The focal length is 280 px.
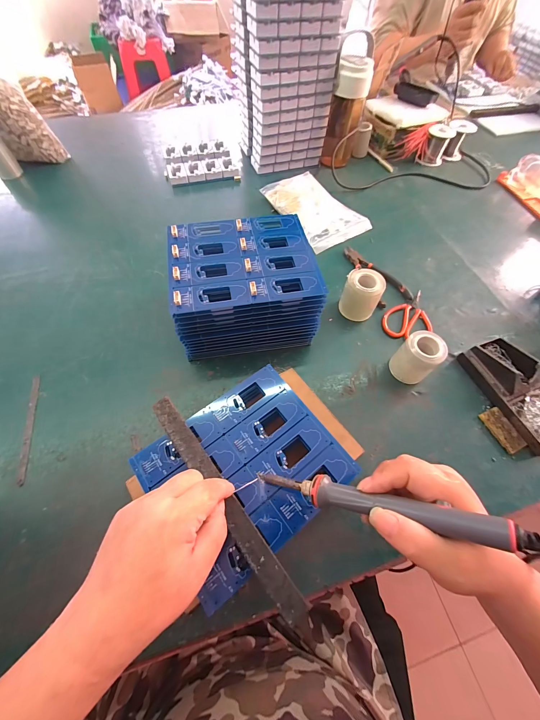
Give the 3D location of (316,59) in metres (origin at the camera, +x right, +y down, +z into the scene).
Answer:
(0.089, -0.578, 0.529)

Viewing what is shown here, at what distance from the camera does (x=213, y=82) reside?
6.585ft

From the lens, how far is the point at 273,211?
600 mm

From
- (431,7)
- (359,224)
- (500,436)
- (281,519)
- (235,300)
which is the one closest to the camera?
(281,519)

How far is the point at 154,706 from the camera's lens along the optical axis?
327mm

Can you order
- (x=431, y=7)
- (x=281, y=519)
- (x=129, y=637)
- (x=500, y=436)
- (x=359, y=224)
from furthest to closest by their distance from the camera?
(x=431, y=7)
(x=359, y=224)
(x=500, y=436)
(x=281, y=519)
(x=129, y=637)

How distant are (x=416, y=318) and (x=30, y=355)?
608 millimetres

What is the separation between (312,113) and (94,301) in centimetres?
60.4

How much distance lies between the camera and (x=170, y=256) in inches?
14.17

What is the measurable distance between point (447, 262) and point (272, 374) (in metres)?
0.441

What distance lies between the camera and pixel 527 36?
3.688ft

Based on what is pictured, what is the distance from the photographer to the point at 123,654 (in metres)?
0.167

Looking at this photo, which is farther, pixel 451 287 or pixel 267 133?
pixel 267 133

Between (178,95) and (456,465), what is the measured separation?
2848 mm

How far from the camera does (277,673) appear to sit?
12.23 inches

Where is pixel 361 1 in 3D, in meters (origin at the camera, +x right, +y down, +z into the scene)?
(0.545, -2.133, 1.641)

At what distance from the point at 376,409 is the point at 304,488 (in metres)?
0.188

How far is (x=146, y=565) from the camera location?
0.179 metres

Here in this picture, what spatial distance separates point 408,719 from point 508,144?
1395mm

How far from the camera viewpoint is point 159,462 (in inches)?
11.62

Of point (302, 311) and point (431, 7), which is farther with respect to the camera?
point (431, 7)

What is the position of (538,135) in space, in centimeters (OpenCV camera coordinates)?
(84.8, -71.1, 87.1)

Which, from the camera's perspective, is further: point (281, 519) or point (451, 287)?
point (451, 287)
